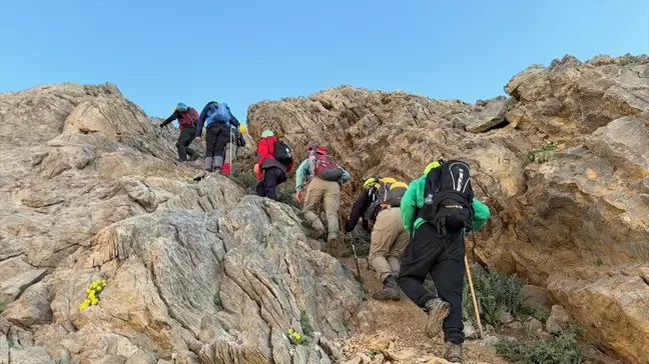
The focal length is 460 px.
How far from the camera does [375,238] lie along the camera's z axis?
10430 millimetres

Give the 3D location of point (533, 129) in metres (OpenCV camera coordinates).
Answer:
(6.00, -1.51, 13.25)

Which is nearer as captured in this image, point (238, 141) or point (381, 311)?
point (381, 311)

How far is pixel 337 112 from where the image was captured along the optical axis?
2036 cm

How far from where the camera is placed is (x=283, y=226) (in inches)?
441

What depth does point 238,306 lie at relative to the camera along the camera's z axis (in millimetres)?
8008

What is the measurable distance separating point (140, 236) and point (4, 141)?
29.8ft

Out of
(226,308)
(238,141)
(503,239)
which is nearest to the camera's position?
(226,308)

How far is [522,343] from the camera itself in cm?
812

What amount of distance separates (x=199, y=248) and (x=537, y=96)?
10.7 meters

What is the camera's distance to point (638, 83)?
37.6 feet

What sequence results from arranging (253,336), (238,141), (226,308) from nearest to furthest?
(253,336), (226,308), (238,141)

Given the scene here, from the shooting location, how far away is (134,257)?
8.22m

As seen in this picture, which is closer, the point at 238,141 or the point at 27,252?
the point at 27,252

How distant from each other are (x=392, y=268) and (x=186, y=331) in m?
4.92

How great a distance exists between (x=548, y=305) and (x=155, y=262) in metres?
7.99

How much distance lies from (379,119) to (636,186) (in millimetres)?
10789

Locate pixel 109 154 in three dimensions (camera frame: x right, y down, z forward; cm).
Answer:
(-641, -82, 1374)

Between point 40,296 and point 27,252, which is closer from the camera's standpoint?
point 40,296

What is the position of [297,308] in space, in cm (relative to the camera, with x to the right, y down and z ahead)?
(-47, 225, 820)

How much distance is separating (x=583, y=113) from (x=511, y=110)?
2.33 m

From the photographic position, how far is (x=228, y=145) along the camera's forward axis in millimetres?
15219

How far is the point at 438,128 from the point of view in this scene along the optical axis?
1468cm
